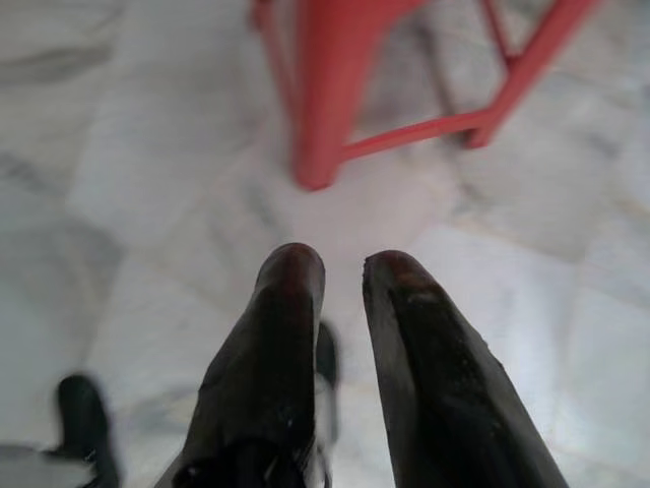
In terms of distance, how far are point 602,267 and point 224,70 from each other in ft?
2.479

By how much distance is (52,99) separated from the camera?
0.808m

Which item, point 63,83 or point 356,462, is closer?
point 356,462

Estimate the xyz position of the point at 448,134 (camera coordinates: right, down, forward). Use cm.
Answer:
(20.7, -17.4, 68.5)

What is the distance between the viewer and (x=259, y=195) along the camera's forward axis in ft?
2.214

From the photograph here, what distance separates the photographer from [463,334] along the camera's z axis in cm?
6.5

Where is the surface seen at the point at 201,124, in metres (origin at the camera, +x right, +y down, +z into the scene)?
(-0.222, -0.208, 0.746)

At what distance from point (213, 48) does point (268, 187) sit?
0.337 meters

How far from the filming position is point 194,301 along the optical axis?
2.137ft

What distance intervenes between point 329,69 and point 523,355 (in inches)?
21.77

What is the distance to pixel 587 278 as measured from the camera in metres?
0.669

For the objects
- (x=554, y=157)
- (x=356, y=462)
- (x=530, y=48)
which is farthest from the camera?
(x=554, y=157)

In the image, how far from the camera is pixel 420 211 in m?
0.668

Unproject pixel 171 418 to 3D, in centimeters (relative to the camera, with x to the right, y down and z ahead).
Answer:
(-23.9, 27.9, 64.0)

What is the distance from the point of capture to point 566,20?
358 mm

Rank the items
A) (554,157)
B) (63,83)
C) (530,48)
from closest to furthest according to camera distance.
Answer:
(530,48), (554,157), (63,83)

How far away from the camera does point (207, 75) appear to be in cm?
78.7

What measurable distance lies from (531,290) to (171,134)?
677 mm

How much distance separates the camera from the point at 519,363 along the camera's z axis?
2.136 feet

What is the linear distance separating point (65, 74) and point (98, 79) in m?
0.069

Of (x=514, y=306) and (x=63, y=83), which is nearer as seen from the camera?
(x=514, y=306)

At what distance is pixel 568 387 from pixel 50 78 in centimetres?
109.6
